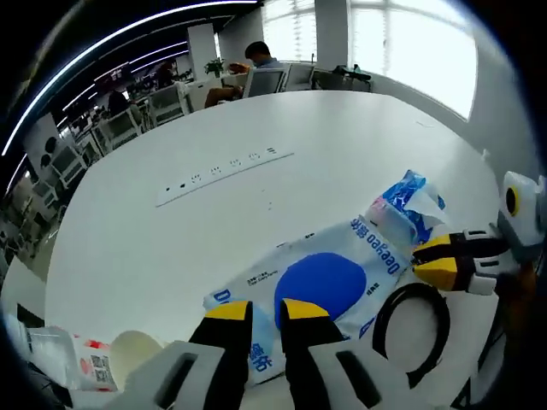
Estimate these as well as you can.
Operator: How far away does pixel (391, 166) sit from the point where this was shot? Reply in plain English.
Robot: Pixel (391, 166) lies at roughly 0.342 m from the camera.
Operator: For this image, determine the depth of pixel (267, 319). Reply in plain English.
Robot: Relative to the camera, pixel (267, 319) sits at a depth of 0.156 m.
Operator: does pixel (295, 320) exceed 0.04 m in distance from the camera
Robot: yes
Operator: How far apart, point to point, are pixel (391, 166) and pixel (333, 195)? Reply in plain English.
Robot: Going straight from pixel (391, 166) to pixel (333, 195) covers 0.201 m.
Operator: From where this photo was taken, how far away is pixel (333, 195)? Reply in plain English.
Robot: Seen from the camera, pixel (333, 195) lies at a depth of 0.285 m.
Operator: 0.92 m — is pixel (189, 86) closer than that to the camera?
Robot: no
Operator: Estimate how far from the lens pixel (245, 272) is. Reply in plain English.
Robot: The camera sees pixel (245, 272) at a depth of 0.187 m.
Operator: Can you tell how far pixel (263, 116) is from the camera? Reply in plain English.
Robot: Looking through the camera, pixel (263, 116) is about 0.544 m away.
